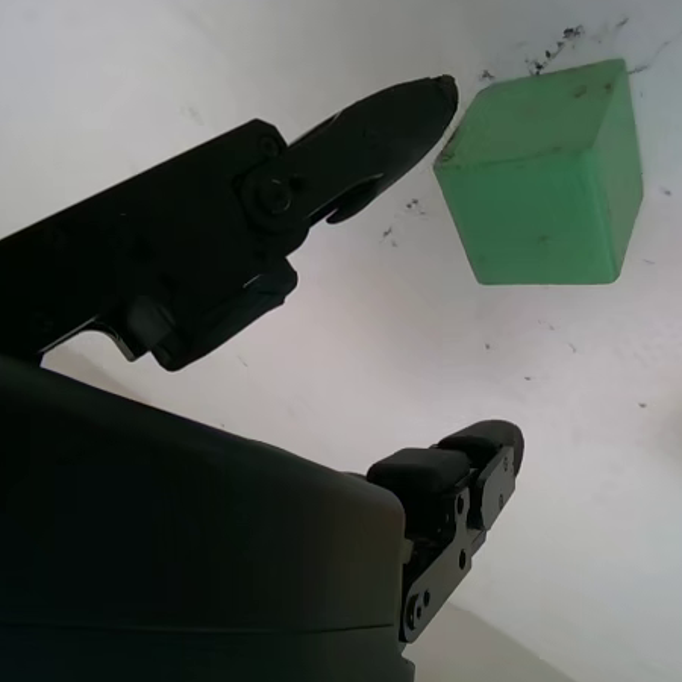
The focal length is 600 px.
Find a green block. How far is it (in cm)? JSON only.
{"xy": [546, 172], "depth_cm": 16.2}
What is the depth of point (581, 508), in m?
0.398
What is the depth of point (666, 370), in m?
0.265
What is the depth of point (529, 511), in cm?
43.4
